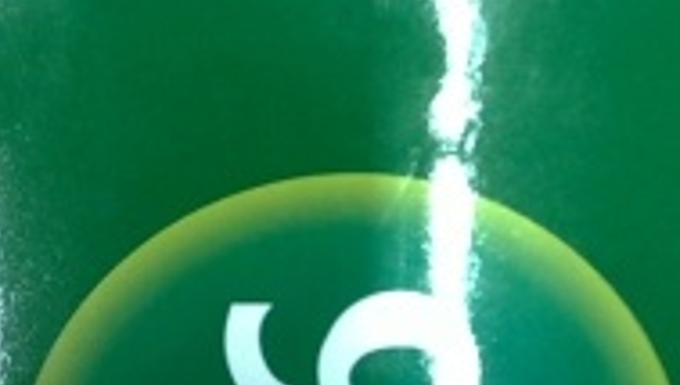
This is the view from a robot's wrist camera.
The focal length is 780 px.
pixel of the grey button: Grey button not found
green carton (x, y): [350, 354]
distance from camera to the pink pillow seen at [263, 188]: Not in this picture
